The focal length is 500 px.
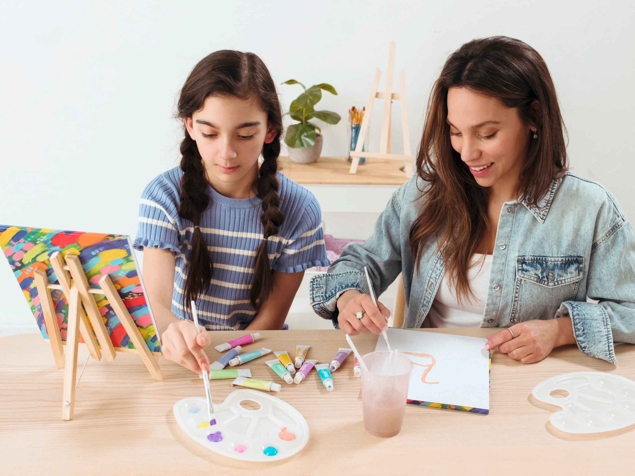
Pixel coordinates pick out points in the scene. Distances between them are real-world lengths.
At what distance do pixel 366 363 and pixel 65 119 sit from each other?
2026mm

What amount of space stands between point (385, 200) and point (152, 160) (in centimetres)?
109

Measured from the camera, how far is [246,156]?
1.09 m

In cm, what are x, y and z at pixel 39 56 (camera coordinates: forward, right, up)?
(216, -119, 77)

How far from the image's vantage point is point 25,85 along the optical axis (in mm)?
2195

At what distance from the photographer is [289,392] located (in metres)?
0.83

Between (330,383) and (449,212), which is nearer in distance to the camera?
(330,383)

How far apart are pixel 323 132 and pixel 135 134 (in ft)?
2.76

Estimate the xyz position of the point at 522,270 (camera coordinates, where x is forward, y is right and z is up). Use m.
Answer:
(1.08, 0.45, -0.07)

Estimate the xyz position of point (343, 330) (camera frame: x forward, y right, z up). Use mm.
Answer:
(1018, 52, -188)

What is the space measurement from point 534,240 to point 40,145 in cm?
213

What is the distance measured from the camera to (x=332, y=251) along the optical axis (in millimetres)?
2313

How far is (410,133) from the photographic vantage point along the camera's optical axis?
2223 mm

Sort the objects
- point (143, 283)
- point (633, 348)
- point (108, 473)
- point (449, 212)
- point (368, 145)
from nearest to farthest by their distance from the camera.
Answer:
1. point (108, 473)
2. point (143, 283)
3. point (633, 348)
4. point (449, 212)
5. point (368, 145)

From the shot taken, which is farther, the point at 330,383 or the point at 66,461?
the point at 330,383

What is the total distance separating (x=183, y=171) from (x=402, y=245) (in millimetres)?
566

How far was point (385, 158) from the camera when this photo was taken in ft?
6.68

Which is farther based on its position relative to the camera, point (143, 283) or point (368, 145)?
point (368, 145)

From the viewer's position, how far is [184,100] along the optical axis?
1.11 meters

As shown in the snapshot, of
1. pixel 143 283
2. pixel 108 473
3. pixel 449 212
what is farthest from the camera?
pixel 449 212

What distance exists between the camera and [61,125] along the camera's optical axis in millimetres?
2243

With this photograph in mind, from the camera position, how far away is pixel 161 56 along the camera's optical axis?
7.08 feet

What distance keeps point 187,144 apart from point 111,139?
1.22 m
